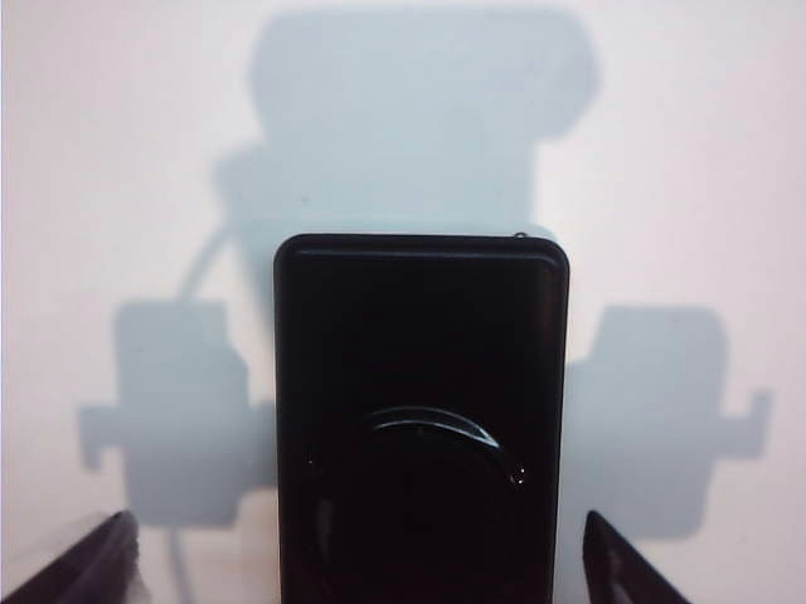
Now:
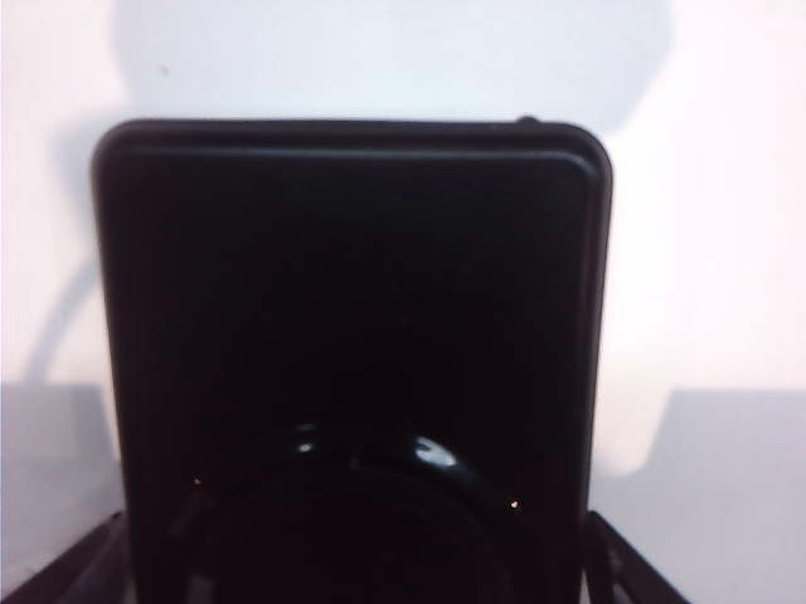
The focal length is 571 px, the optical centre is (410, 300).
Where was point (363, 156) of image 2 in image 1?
[429, 256]
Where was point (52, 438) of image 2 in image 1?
[217, 424]
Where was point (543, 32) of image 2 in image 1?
[531, 179]
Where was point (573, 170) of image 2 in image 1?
[547, 265]
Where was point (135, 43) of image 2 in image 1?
[290, 184]
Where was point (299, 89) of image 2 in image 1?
[385, 211]
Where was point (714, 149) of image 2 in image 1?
[636, 247]
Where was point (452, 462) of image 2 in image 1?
[477, 435]
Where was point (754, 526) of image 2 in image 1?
[676, 490]
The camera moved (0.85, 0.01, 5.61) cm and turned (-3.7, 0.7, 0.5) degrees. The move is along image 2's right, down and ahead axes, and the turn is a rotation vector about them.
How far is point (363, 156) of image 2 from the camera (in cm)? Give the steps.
In image 1: (429, 256)
Lens distortion: small
With the camera's turn undone = (429, 256) rotated by (3.7, -0.7, -0.5) degrees = (422, 219)
Shift in y = 219 - 156 = 63 px
Pixels from centre = 219 - 300 = -81 px
Depth = (focal length × move down - pixels from centre × move ahead) / shift = (571 × 0.01 - (-81) × 5.61) / 63 = (5.71 - (-454.41)) / 63 = 460.12 / 63 = 7.3 cm
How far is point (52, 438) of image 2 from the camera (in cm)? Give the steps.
In image 1: (217, 424)
Lens distortion: small
With the camera's turn undone = (217, 424) rotated by (3.7, -0.7, -0.5) degrees = (212, 388)
Shift in x = 212 - 52 = 160 px
Pixels from centre = 212 - 410 = -198 px
Depth = (focal length × move right - pixels from centre × move ahead) / shift = (571 × 0.85 - (-198) × 5.61) / 160 = (485.35 - (-1110.78)) / 160 = 1596.13 / 160 = 10.0 cm
